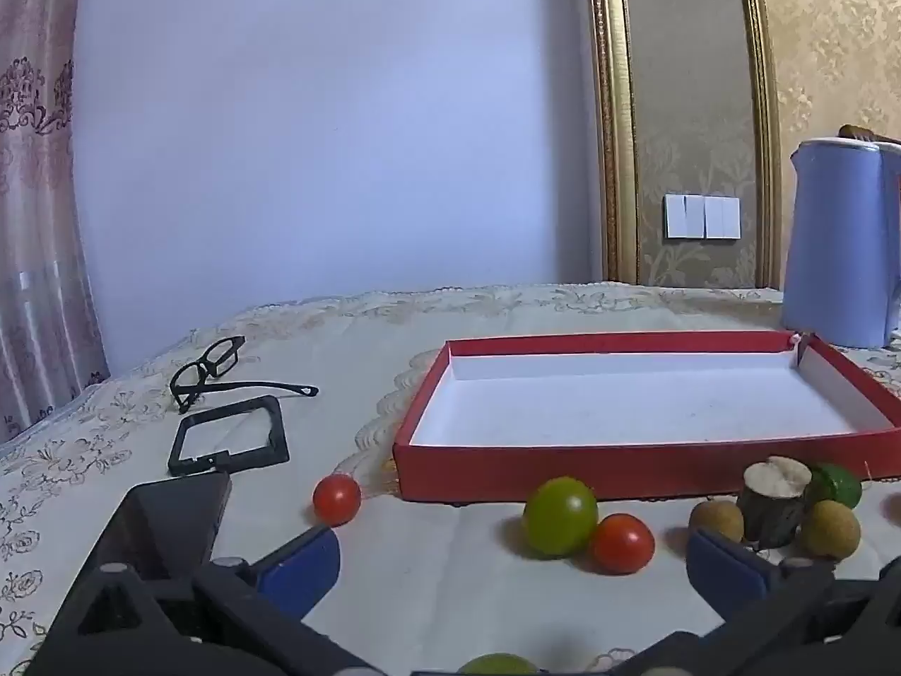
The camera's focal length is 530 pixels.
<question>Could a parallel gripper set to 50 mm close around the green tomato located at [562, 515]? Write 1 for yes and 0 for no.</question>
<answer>1</answer>
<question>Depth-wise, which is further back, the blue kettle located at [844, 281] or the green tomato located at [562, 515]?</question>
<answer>The blue kettle.</answer>
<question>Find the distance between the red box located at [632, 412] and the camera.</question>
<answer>Around 363 mm.</answer>
